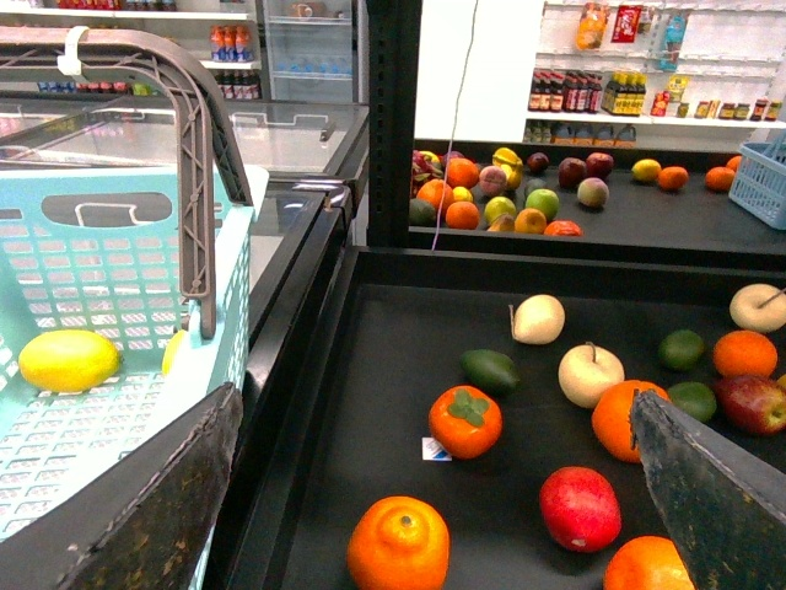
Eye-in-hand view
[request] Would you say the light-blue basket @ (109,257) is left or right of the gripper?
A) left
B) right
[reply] A
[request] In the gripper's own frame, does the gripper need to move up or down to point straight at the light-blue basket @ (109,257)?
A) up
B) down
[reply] B
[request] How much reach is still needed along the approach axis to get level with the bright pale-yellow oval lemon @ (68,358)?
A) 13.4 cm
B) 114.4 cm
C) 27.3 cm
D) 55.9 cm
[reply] C
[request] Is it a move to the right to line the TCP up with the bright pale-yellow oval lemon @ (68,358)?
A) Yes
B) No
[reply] B
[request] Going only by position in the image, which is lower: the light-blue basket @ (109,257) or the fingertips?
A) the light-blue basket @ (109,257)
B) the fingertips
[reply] B
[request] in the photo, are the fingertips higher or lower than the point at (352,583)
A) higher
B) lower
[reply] A
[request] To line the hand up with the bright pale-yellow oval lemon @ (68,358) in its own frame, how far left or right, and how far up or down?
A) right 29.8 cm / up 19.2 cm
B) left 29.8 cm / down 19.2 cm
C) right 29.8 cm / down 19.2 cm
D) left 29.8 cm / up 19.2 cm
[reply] B
